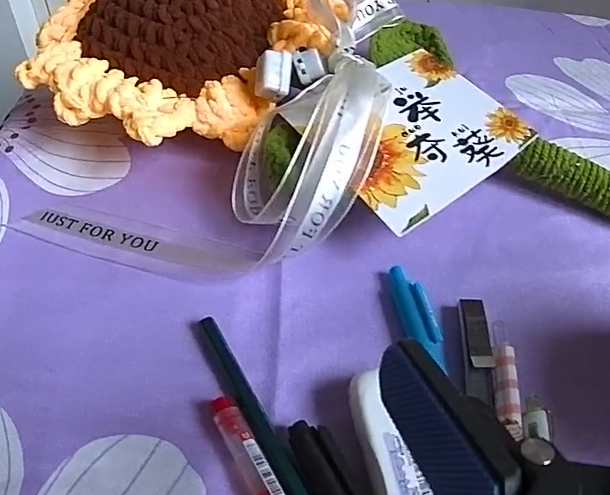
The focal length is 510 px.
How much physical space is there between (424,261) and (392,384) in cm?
12.0

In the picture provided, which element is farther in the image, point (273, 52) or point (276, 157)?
point (273, 52)

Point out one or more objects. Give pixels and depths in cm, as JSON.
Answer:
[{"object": "white correction tape", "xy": [396, 477], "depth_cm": 14.6}, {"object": "card", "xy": [437, 148], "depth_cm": 23.5}, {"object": "dark pencil", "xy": [256, 419], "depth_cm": 17.0}, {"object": "crochet sunflower", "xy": [174, 34], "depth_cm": 24.5}, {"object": "blue pen", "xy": [416, 313], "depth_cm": 19.6}]

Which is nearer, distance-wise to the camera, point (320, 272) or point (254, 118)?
point (320, 272)

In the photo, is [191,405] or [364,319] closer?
[191,405]

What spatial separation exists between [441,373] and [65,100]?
230 millimetres

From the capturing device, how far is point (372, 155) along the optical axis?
0.214 metres

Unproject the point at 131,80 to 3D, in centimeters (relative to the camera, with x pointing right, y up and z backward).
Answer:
(-9.1, 9.0, -24.9)

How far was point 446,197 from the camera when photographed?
0.718 ft

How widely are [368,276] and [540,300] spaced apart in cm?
8.3

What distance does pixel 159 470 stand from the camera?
158 millimetres

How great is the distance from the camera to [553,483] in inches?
2.76

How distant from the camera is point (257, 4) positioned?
270mm

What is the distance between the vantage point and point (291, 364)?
0.190m

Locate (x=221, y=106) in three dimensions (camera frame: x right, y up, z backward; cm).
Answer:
(-4.2, 7.2, -25.0)

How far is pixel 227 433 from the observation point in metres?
0.164

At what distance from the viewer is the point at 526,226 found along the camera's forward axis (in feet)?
0.793

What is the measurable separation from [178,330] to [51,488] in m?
0.081
